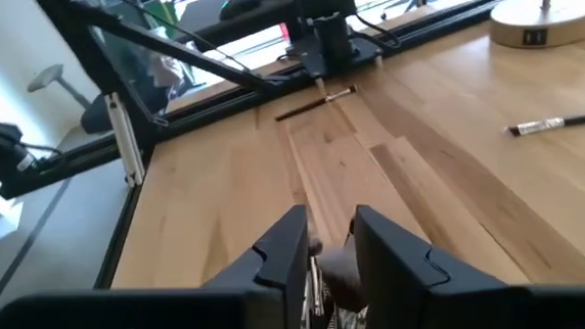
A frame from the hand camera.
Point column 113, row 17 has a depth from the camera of 47.2 cm.
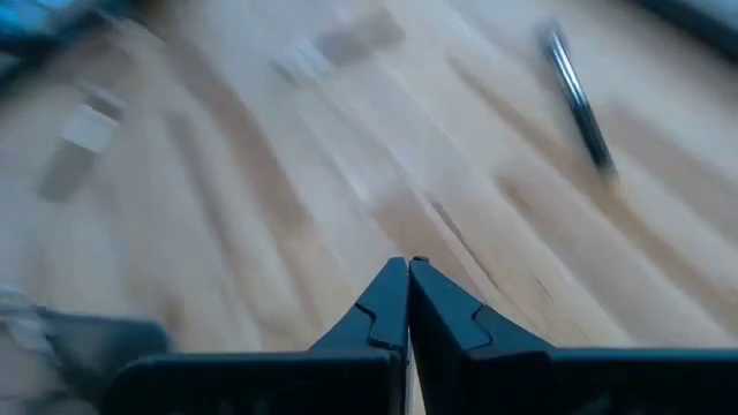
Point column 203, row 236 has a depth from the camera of 34.6 cm.
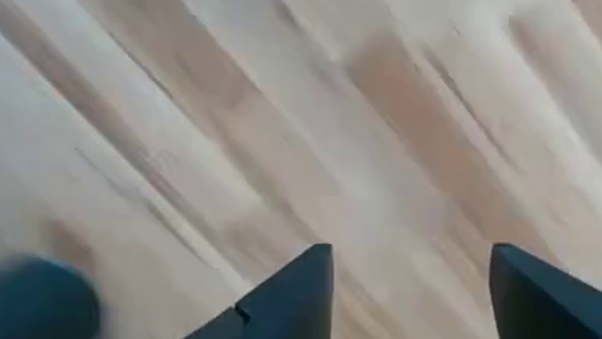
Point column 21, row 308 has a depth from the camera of 28.9 cm.
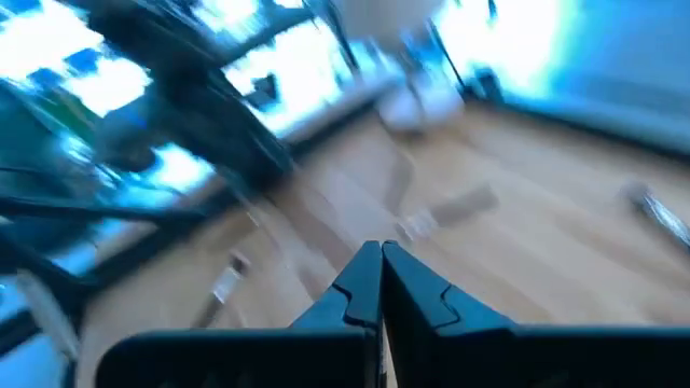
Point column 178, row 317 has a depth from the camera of 47.5 cm.
